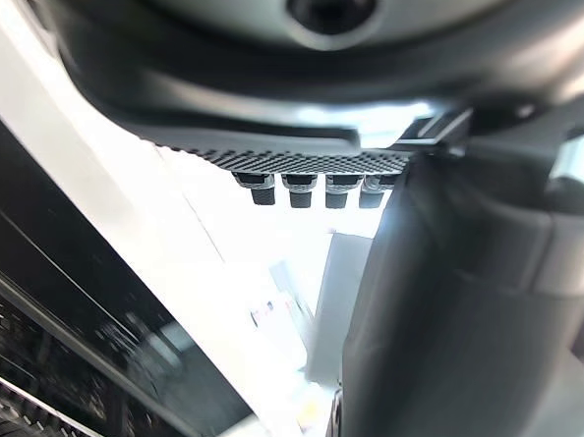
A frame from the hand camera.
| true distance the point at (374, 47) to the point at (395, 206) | 29 millimetres. |
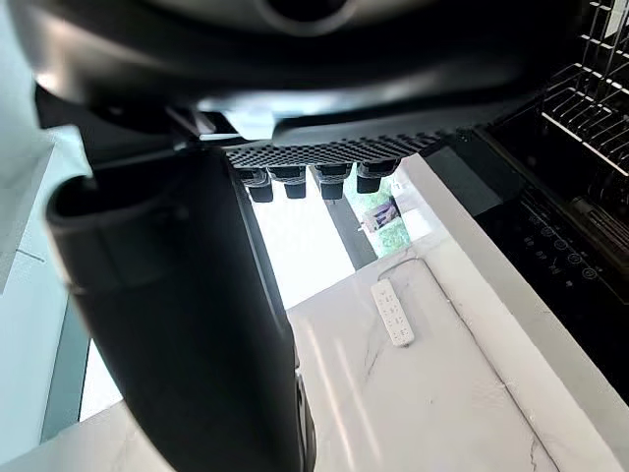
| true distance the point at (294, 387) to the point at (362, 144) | 60 millimetres. |
